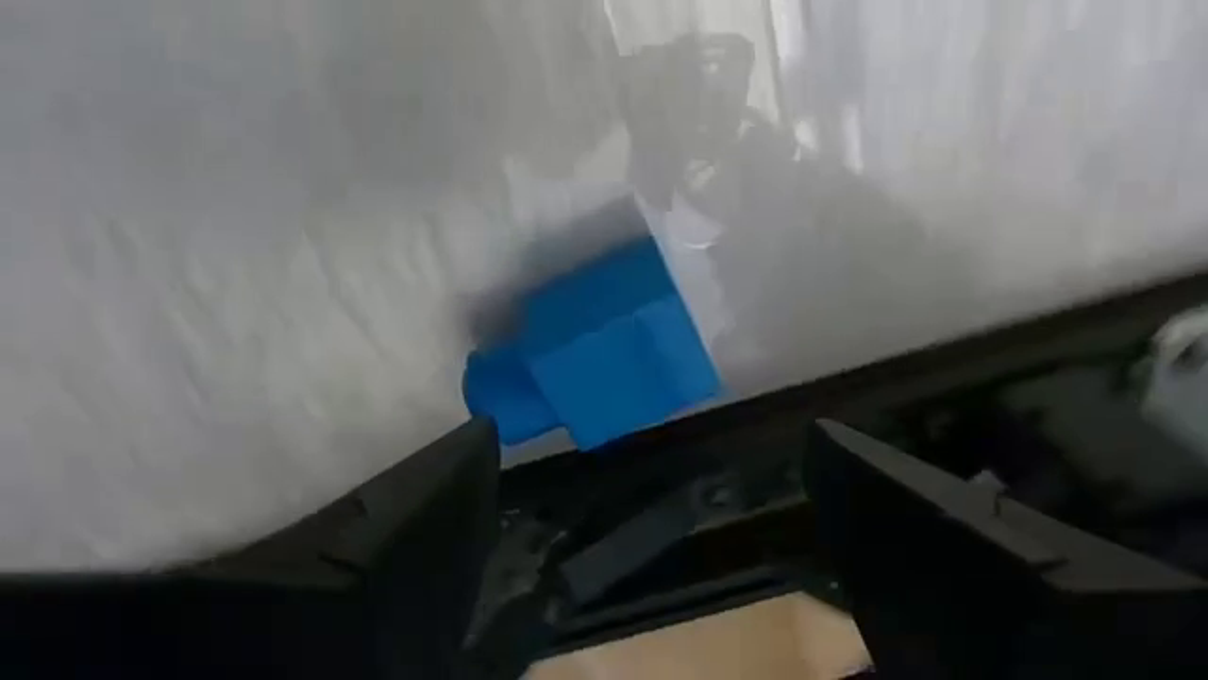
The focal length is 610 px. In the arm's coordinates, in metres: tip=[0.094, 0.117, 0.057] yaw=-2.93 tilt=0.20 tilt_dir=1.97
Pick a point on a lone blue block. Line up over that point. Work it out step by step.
Lone blue block: at (595, 354)
Spot straight below the gripper: (646, 353)
Error right in the picture: about -0.011 m
Error up in the picture: about 0.000 m
Picture right, in the arm's axes = (cos(yaw), sin(yaw)) = (cos(-2.93), sin(-2.93)) = (-0.978, -0.210)
Picture up, in the arm's axes = (-sin(yaw), cos(yaw)) = (0.210, -0.978)
Move = error right * picture right + error up * picture up = -0.011 * (-0.978, -0.210) + 0.000 * (0.210, -0.978) = (0.011, 0.002) m
Target = tip + move = (0.094, 0.117) + (0.011, 0.002) = (0.105, 0.119) m
Distance to move = sqrt(0.011^2 + 0.002^2) = 0.011 m
Lined up before moving (within 0.02 m)? 0.011 < 0.02, so yes
